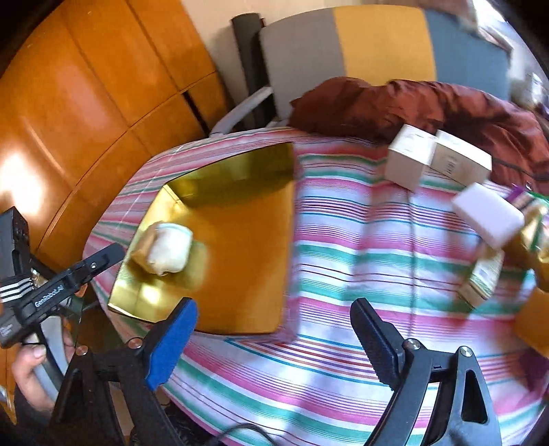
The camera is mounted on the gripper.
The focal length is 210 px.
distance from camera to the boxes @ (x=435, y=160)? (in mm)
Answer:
230 millimetres.
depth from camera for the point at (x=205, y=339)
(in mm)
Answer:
215 millimetres.
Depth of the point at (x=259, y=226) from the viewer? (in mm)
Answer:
289 millimetres.
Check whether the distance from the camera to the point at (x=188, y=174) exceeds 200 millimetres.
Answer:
Yes.
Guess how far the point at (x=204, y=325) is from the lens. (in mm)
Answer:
230 millimetres.
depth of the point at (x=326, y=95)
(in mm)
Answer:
317 millimetres.
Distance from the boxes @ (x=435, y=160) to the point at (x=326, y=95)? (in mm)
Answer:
225 millimetres.
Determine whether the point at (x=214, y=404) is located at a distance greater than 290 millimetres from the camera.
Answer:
No.
